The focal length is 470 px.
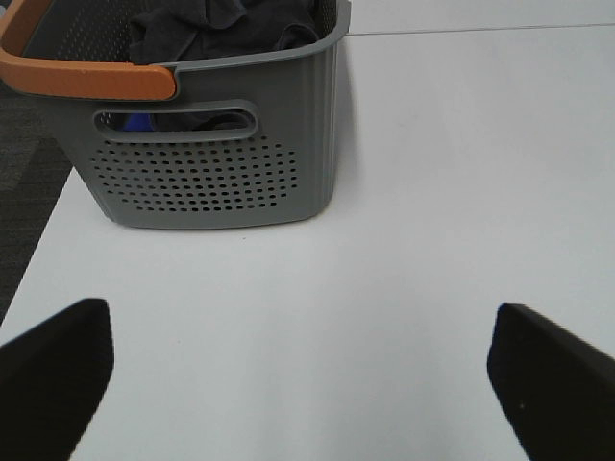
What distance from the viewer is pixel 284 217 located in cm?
44.3

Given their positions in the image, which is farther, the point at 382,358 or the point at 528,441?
the point at 382,358

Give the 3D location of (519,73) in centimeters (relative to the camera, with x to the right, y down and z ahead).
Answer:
(26.2, -16.7, 58.6)

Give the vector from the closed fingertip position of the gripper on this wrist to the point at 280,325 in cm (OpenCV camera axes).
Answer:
(-2.1, 6.3, 26.8)

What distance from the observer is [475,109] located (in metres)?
0.547

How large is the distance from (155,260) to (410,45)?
43.3 cm

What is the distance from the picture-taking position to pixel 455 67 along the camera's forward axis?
23.61 inches

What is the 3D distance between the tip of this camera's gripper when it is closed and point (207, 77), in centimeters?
23.4

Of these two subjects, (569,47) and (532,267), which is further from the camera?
(569,47)

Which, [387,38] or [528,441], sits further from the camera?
[387,38]

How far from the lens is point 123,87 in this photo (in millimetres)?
310

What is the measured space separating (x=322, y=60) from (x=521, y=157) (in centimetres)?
28.2

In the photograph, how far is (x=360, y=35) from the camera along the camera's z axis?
65.9cm

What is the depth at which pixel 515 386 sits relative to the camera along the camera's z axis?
0.110 m

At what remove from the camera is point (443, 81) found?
0.584m

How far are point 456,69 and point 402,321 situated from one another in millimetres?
358

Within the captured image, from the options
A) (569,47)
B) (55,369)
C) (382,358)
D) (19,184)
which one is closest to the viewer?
(55,369)

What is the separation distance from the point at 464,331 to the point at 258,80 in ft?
0.813

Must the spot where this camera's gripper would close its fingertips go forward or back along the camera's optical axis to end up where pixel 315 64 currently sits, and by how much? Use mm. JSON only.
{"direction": "forward", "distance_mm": 193}

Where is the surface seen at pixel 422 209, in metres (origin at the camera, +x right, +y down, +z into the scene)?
(0.112, 0.000, 0.457)

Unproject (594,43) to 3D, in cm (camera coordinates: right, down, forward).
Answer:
(37.3, -21.4, 61.8)

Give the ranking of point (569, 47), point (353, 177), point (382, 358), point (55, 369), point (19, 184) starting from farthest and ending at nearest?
point (19, 184)
point (569, 47)
point (353, 177)
point (382, 358)
point (55, 369)

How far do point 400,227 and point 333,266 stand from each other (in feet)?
0.249

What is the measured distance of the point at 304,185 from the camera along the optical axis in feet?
1.346

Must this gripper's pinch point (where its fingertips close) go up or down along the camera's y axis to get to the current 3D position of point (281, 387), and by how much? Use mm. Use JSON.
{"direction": "down", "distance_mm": 102}

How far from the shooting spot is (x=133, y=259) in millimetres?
437

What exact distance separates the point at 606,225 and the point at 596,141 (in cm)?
11.5
